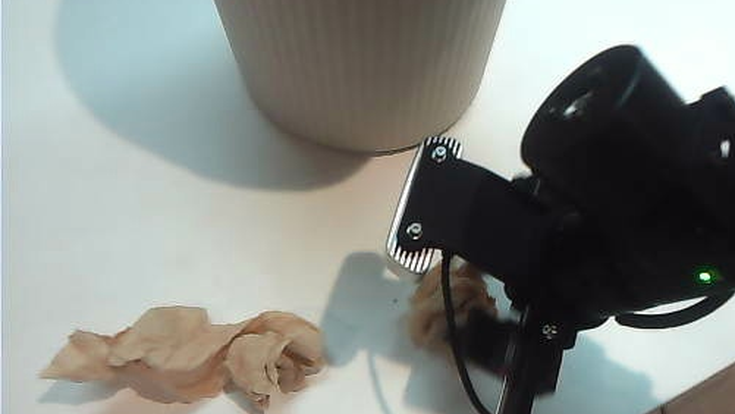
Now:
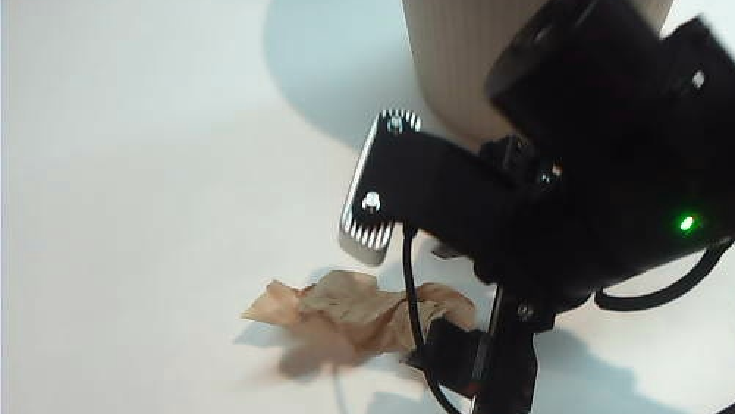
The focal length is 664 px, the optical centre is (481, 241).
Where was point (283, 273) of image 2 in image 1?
[93, 320]
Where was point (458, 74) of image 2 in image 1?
[284, 76]
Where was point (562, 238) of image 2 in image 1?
moved
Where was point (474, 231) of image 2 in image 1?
moved
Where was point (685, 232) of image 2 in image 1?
moved
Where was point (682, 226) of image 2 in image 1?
moved
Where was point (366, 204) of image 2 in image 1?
moved
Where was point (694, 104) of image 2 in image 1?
moved
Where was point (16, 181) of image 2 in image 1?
out of view
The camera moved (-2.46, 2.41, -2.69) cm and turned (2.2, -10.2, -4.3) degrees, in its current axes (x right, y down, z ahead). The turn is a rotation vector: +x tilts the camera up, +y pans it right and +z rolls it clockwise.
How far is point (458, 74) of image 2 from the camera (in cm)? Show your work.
Match in image 1: (284, 76)
Lens distortion: small
Without the rotation = (284, 76) rotated by (-2.2, 10.2, 4.3) degrees = (420, 99)
Shift in x = 420 − 458 = -38 px
Pixels from centre = 420 − 481 = -61 px
Depth = (focal length × move right − pixels from centre × move ahead) ÷ shift = (664 × (-2.46) − (-61) × (-2.69)) ÷ (-38) = (-1633.44 − 164.09) ÷ (-38) = -1797.53 ÷ (-38) = 47.3 cm
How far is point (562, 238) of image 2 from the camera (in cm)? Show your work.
Match in image 1: it moved, so can't triangulate
Estimated depth ≈ 28.3 cm
